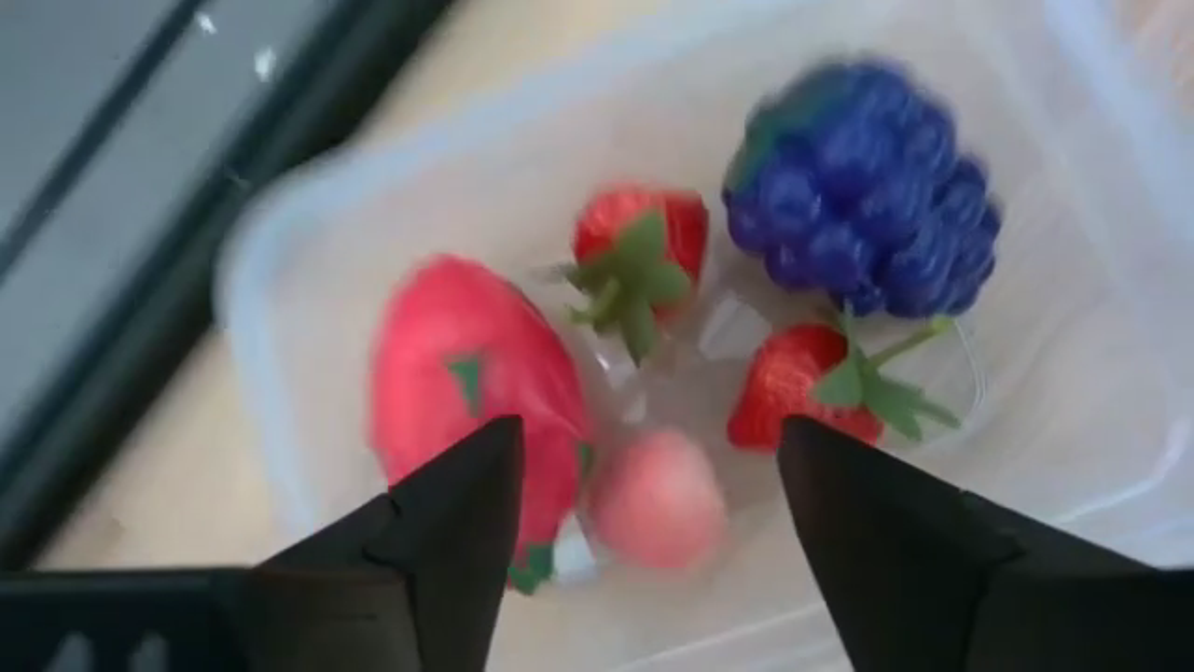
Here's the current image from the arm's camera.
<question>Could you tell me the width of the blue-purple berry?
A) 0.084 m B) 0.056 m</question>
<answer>B) 0.056 m</answer>
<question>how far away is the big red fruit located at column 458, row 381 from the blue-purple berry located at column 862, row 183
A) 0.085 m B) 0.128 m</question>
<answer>A) 0.085 m</answer>
